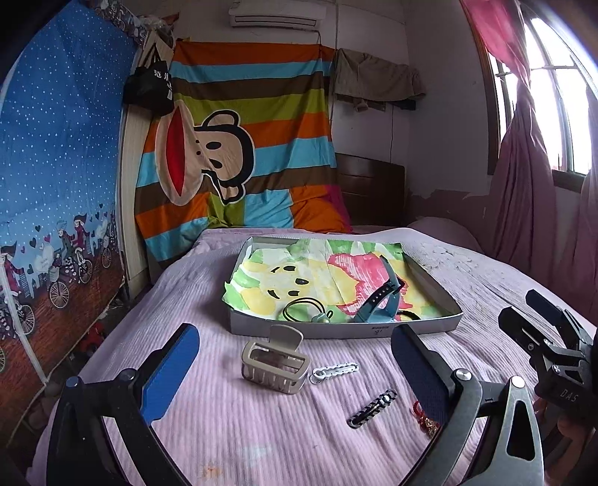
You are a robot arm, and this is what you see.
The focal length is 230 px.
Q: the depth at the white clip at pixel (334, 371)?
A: 8.5 in
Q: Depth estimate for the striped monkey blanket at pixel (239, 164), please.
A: 53.6 in
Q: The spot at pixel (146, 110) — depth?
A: 36.6 in
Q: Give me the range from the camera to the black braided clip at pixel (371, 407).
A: 6.9 in
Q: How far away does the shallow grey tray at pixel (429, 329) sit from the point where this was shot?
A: 11.0 in
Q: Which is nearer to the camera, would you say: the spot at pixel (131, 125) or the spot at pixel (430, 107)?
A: The spot at pixel (131, 125)
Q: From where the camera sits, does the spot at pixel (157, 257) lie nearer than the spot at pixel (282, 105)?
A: Yes
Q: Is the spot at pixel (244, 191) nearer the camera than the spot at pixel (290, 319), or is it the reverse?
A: The spot at pixel (290, 319)
